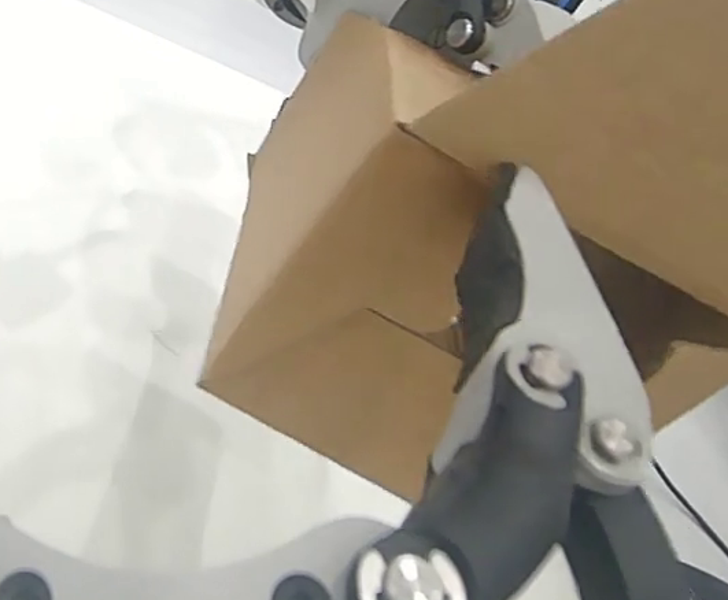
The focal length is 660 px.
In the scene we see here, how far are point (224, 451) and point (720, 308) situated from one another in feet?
0.72

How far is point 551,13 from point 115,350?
23.3cm

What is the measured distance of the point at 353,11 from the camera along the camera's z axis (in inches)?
8.02

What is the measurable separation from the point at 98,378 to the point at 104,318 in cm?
3.5

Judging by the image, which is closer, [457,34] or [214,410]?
[457,34]

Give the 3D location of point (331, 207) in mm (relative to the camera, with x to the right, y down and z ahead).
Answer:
(-6, -17, 130)

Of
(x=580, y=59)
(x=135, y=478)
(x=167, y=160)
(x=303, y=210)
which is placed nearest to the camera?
(x=580, y=59)

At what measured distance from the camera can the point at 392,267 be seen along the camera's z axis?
0.14 m

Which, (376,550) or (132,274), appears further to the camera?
(132,274)

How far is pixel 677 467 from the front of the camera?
68.39 inches

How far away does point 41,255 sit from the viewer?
31.1 cm

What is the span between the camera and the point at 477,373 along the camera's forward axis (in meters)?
0.10

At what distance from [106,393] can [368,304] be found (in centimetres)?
18.6

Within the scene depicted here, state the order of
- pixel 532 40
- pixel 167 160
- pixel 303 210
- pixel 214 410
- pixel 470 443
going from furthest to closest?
pixel 167 160, pixel 214 410, pixel 532 40, pixel 303 210, pixel 470 443

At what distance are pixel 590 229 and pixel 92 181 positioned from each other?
31.2 centimetres

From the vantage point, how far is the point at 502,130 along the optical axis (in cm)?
12.1

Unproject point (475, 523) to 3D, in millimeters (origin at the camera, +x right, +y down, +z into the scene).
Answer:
(10, 21, 75)

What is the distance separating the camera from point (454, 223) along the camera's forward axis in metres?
0.13

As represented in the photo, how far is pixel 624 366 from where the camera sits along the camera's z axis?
0.339 feet

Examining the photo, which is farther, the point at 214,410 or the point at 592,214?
the point at 214,410

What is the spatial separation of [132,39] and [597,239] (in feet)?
1.60

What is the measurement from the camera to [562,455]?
3.47 inches

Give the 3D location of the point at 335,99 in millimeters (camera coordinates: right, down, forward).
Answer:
(-6, -50, 165)
